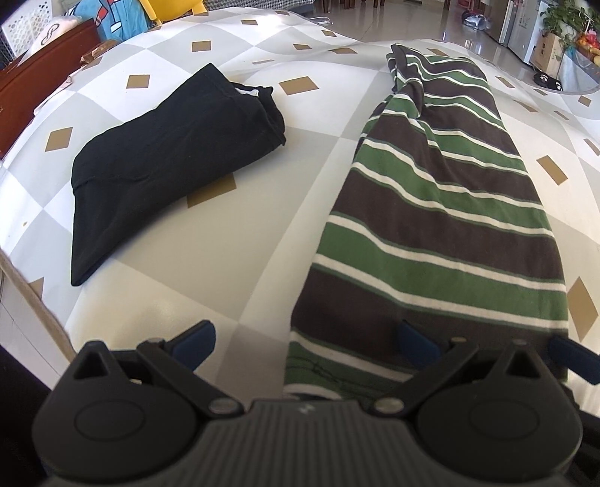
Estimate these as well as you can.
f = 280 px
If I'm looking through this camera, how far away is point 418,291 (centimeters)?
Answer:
Around 16 centimeters
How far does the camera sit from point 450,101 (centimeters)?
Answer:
Around 25 centimeters
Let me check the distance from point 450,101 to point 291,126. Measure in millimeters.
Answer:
Around 184 millimeters
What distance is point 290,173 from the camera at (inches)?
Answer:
Around 9 inches
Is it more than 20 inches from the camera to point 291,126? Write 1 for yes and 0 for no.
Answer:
0
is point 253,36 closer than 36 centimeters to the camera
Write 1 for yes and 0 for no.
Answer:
0
